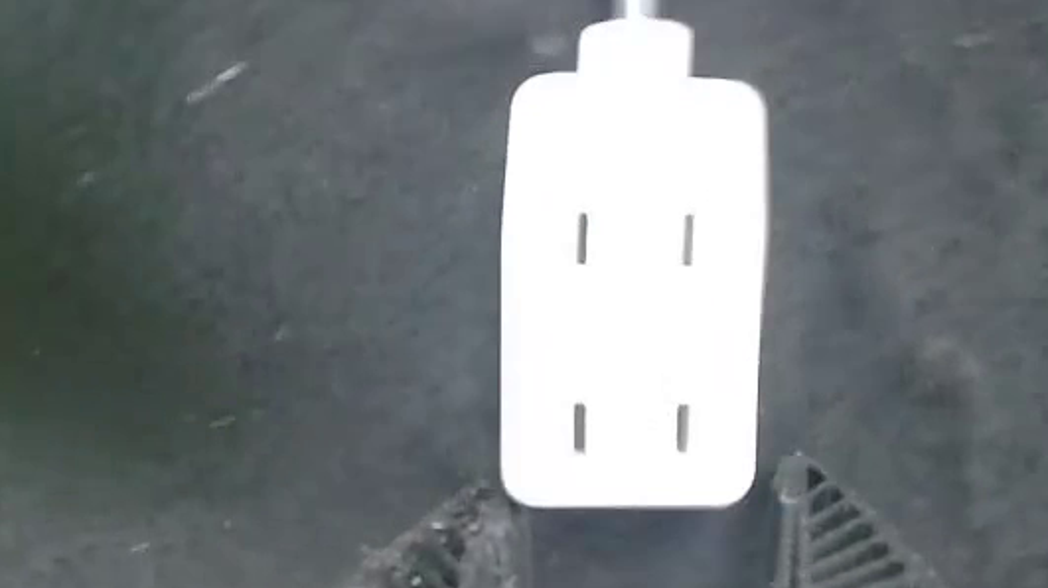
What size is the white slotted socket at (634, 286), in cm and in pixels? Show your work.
Actual size ~ 6.0 cm
Endpoints: (634, 20), (634, 506)
Size in pixels = 506 - 20 = 486 px
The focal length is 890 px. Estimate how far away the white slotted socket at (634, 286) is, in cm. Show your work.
Depth = focal length * actual size / size in pixels = 890 * 6.0 / 486 = 11.0 cm
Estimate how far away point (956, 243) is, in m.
0.12
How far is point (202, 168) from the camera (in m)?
0.12
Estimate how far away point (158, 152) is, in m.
0.12
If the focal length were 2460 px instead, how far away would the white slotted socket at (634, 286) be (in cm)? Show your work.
Depth = focal length * actual size / size in pixels = 2460 * 6.0 / 486 = 30.4 cm
